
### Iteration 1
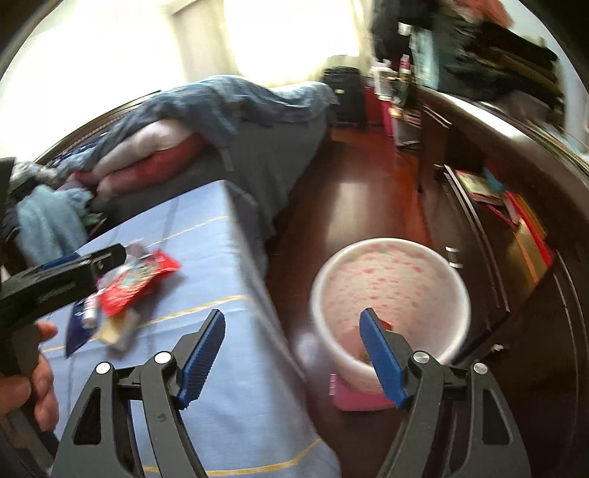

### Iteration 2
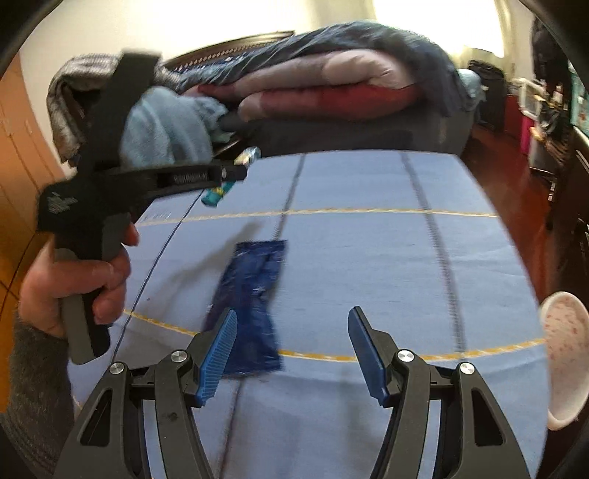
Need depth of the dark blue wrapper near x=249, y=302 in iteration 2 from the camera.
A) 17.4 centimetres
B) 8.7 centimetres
A)
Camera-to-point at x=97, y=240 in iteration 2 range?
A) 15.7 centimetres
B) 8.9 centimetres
B)
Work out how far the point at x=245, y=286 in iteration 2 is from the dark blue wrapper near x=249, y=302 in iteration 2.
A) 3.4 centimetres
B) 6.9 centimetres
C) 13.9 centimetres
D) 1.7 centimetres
D)
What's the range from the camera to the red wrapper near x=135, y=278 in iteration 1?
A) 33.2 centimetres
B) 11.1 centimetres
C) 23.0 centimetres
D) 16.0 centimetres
C)
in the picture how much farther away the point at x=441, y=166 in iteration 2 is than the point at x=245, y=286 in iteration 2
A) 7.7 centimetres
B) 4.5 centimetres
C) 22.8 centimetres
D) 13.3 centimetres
A)
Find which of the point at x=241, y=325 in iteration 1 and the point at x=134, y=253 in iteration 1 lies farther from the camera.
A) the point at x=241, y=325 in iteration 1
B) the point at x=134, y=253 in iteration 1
B)
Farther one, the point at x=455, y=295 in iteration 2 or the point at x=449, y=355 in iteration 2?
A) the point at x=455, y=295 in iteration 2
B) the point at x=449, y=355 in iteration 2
A)
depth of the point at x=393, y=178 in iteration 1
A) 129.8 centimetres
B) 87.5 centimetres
A)
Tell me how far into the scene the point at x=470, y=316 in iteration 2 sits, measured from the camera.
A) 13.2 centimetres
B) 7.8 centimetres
A)
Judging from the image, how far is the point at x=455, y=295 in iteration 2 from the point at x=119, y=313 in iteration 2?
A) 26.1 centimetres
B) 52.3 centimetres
A)
